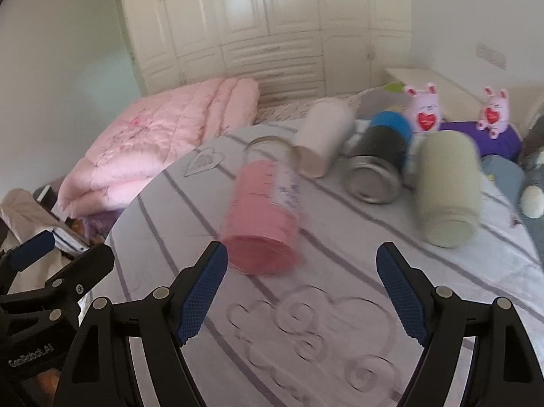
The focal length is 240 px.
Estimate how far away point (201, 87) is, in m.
1.22
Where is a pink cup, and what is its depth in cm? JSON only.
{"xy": [259, 233], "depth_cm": 16.7}
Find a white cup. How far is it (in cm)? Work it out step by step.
Location: (329, 125)
Edge pixels: (301, 126), (340, 148)
Size in pixels = √((340 − 301)² + (148 − 126)²) = 45 px
Actual size ≈ 5.5 cm
Distance = focal length × actual size ÷ size in pixels = 240 × 5.5 ÷ 45 = 29.3 cm
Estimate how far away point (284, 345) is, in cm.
15.1
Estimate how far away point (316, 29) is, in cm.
152.9
